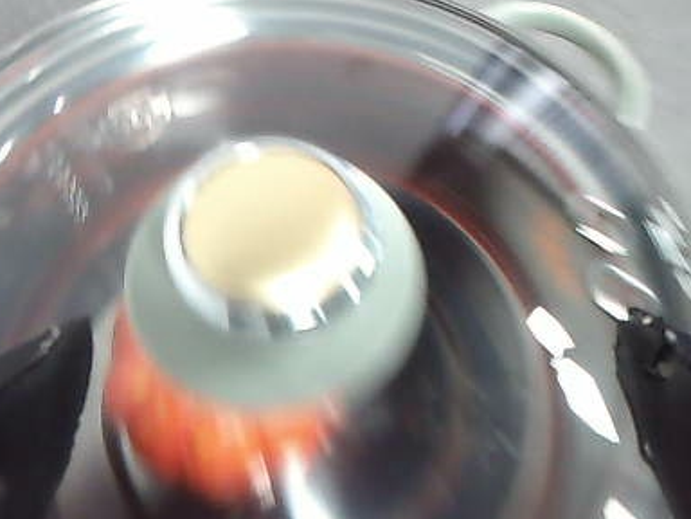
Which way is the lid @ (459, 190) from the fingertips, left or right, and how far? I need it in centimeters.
3 cm to the right
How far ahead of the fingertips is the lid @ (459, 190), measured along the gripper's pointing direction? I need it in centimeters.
14 cm
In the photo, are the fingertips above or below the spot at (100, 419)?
above
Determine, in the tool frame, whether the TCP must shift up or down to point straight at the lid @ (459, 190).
down
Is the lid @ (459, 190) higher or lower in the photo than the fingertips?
higher
